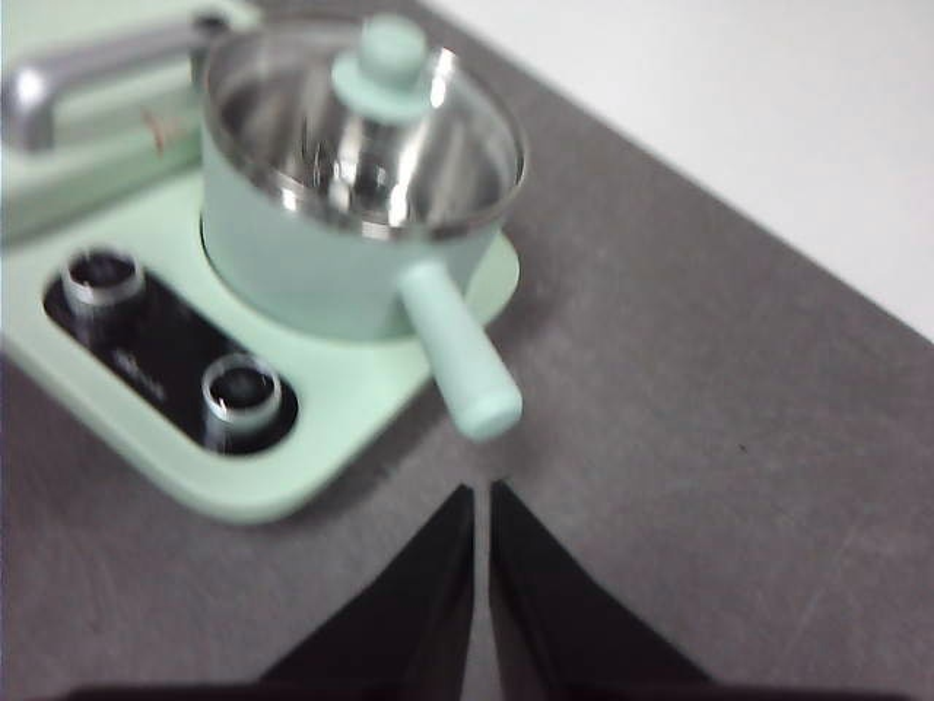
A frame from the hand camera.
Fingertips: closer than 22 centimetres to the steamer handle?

Yes

